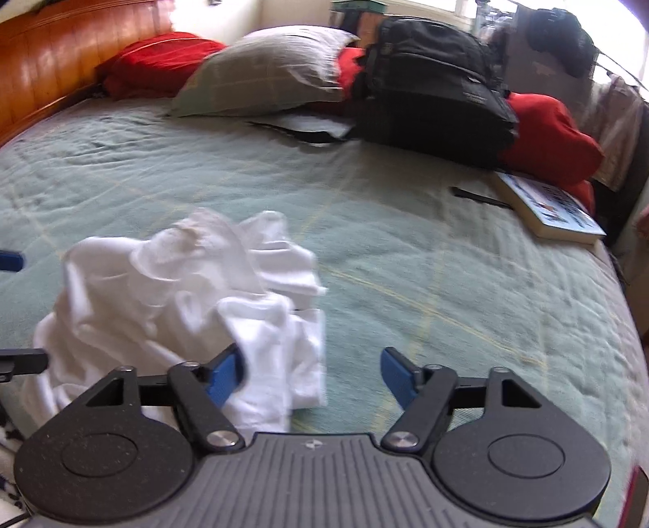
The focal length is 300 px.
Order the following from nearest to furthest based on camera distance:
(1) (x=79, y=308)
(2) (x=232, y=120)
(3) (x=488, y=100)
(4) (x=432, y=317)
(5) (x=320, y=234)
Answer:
1. (1) (x=79, y=308)
2. (4) (x=432, y=317)
3. (5) (x=320, y=234)
4. (3) (x=488, y=100)
5. (2) (x=232, y=120)

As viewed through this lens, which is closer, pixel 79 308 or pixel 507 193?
pixel 79 308

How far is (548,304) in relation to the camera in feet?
1.05

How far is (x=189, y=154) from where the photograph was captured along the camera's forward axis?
48.0 centimetres

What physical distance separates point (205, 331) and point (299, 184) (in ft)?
1.06

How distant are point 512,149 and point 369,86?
1.274ft

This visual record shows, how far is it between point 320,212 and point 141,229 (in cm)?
22.3

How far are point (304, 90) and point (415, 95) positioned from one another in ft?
0.85

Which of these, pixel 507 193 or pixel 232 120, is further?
pixel 232 120

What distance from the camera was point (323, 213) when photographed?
1.231 feet

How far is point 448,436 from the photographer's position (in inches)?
2.08

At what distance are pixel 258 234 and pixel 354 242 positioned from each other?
112 millimetres

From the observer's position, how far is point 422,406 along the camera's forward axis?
7.0cm

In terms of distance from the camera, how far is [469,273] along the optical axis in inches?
13.09

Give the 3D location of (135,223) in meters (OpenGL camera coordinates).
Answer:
(-0.235, 0.054, -0.326)

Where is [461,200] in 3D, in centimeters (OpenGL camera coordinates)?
(22.5, 10.6, -45.8)

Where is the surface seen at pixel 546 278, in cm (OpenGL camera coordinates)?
(32.3, -1.6, -35.7)

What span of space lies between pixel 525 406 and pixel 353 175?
1.430 feet

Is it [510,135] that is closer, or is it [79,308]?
[79,308]

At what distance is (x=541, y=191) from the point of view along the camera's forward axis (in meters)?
0.53

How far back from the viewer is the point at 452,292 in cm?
30.6

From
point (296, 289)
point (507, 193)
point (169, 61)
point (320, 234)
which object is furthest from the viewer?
point (169, 61)

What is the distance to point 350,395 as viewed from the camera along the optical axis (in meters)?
0.21
